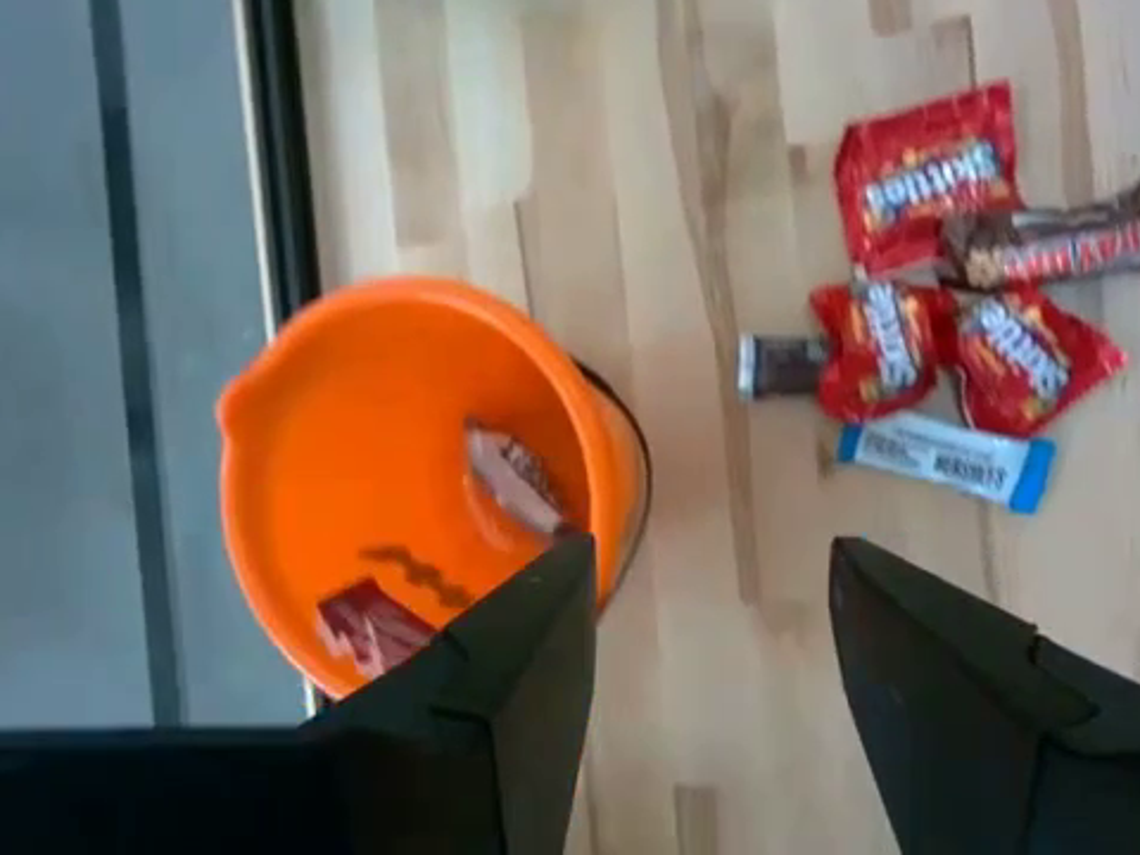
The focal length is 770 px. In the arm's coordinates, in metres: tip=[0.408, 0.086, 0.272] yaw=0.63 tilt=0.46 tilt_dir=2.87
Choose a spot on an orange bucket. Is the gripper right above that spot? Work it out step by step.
Orange bucket: pixel (407, 464)
Spot straight below the gripper: (838, 477)
Offset right in the picture ≈ -0.205 m
Offset up in the picture ≈ 0.007 m
Picture right, in the arm's axes = (cos(yaw), sin(yaw)) = (cos(0.63), sin(0.63)) = (0.808, 0.589)
Picture up, in the arm's axes = (-sin(yaw), cos(yaw)) = (-0.589, 0.808)
Move = offset right × picture right + offset up × picture up = -0.205 × (0.808, 0.589) + 0.007 × (-0.589, 0.808) = (-0.170, -0.115) m
Target = tip + move = (0.408, 0.086) + (-0.170, -0.115) = (0.238, -0.029) m
Length of the move = √((-0.170)² + (-0.115)²) = 0.205 m
Lined up (within 0.02 m)? 0.205 ≥ 0.02, so no
